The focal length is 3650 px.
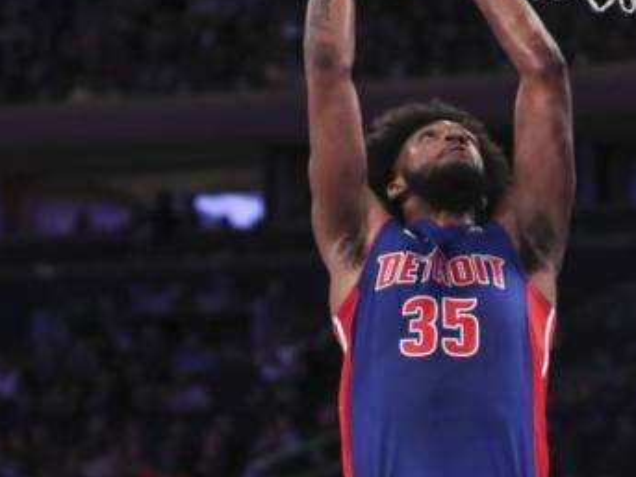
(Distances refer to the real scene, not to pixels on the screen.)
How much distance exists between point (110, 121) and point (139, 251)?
1859 mm

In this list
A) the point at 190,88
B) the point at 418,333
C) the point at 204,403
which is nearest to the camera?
the point at 418,333

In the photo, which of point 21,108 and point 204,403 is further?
point 21,108

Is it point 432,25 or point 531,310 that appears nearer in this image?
point 531,310

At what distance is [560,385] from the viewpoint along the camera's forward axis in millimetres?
34393

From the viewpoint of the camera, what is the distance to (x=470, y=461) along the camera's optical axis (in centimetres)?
778

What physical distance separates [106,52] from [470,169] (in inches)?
1448

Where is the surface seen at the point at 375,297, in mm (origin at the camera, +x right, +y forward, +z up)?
(127, 8078, -131)

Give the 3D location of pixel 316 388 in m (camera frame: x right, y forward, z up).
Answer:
(-0.02, 35.79, -1.47)

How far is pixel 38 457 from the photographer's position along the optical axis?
3473 centimetres

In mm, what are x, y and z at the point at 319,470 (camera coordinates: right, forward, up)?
(16, 32245, -2048)

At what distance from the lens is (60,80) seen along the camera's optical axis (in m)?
44.7

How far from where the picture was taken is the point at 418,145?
8.28 meters

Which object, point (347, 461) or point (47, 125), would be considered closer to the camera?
point (347, 461)

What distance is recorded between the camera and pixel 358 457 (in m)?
7.94

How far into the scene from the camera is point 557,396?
32.8 meters

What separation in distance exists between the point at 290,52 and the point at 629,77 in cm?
448

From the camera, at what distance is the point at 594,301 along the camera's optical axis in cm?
3790

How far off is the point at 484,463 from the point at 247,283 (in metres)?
34.6

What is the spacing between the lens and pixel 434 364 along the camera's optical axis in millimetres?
7891

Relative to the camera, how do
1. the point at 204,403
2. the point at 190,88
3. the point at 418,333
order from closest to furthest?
1. the point at 418,333
2. the point at 204,403
3. the point at 190,88

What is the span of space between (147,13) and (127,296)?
4003 mm

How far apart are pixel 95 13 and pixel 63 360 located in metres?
8.34
